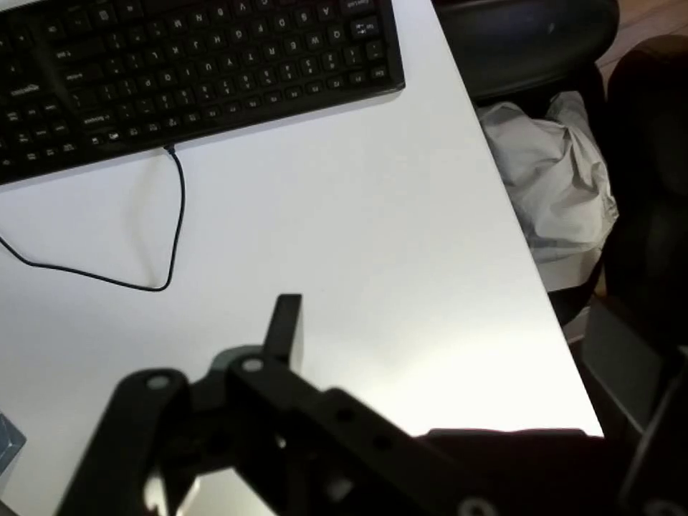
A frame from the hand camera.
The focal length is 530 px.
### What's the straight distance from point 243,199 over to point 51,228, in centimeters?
about 20.7 centimeters

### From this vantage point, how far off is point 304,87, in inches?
about 18.1 inches

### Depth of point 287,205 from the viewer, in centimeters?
about 52.6 centimeters

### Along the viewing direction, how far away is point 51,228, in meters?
about 0.546 meters

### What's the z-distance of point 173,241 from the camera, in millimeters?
about 547 millimeters

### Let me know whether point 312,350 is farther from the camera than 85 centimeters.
no

